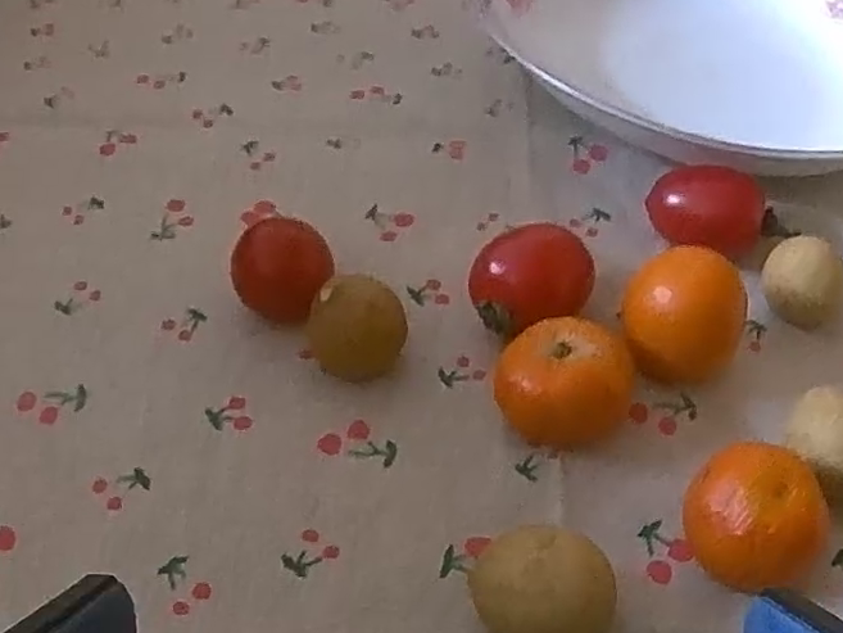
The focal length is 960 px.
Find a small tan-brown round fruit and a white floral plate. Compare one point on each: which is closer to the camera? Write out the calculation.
Small tan-brown round fruit: pixel (545, 592), depth ≈ 19.6 cm
White floral plate: pixel (723, 48), depth ≈ 37.1 cm
Depths: 19.6 < 37.1
Answer: small tan-brown round fruit
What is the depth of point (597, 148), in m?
0.326
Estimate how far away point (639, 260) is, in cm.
28.9
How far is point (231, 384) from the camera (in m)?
0.247
